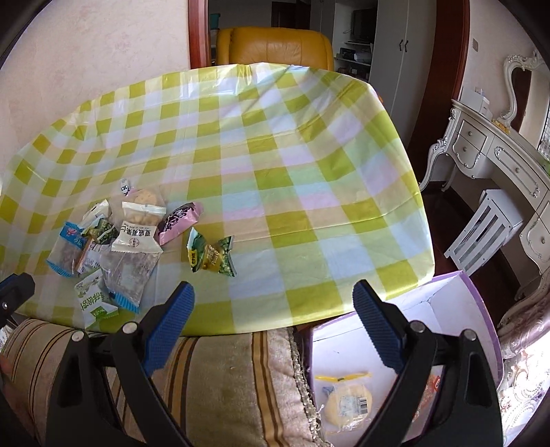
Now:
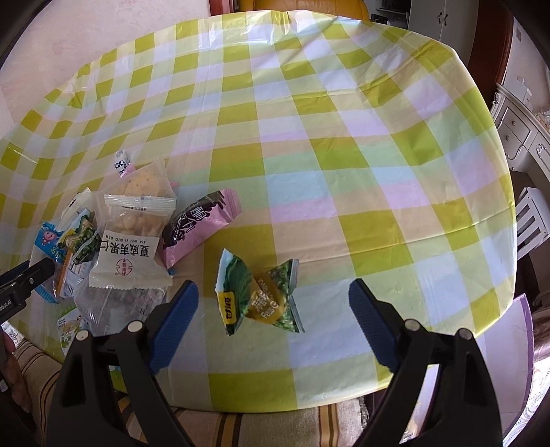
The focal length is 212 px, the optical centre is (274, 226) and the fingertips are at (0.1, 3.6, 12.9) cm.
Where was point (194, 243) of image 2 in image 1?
[176, 233]
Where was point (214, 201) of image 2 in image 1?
[189, 206]
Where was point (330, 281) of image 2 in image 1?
[256, 251]
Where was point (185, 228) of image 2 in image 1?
[171, 222]
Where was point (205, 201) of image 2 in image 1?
[183, 207]
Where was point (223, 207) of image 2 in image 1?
[194, 209]
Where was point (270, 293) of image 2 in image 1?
[216, 249]
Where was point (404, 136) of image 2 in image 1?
[326, 161]
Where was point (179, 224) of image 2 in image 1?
[168, 219]
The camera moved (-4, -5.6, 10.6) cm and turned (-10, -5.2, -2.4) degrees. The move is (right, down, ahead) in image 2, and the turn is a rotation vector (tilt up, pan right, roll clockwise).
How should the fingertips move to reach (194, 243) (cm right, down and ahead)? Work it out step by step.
In image 1: (176, 233)
Lens distortion: small
Without the rotation = (176, 233) rotated by (10, 5.2, 2.4) degrees = (198, 193)
Parallax in y = 193 - 243 = -50 px
Pixels from centre = 193 - 226 = -33 px
Depth = (focal length * move down - pixels from centre * move ahead) / parallax = (212 * (-5.6) - (-33) * 10.6) / (-50) = (-1187.2 - (-349.8)) / (-50) = -837.4 / (-50) = 16.7 cm
Right of the camera ~ -6.7 cm
Down from the camera ~ 1.4 cm
From the fingertips = (right, down, depth) - fingertips = (-6.7, 1.4, 16.7) - (0.1, 3.6, 12.9) = (-6.8, -2.2, 3.8) cm
Between the fingers? no
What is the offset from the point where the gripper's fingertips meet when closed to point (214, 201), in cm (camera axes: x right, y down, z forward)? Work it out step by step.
In image 1: (189, 206)
Lens distortion: small
Without the rotation = (189, 206) rotated by (10, 5.2, 2.4) degrees = (210, 166)
Parallax in y = 166 - 201 = -35 px
Pixels from centre = 166 - 226 = -60 px
Depth = (focal length * move down - pixels from centre * move ahead) / parallax = (212 * (-5.6) - (-60) * 10.6) / (-35) = (-1187.2 - (-636)) / (-35) = -551.2 / (-35) = 15.7 cm
Right of the camera = (x - centre x) * depth / focal length = (214 - 274) * 15.7 / 212 = -4.4 cm
Down from the camera = (y - centre y) * depth / focal length = (201 - 226) * 15.7 / 212 = -1.9 cm
From the fingertips = (right, down, depth) - fingertips = (-4.4, -1.9, 15.7) - (0.1, 3.6, 12.9) = (-4.5, -5.5, 2.8) cm
Between the fingers? no
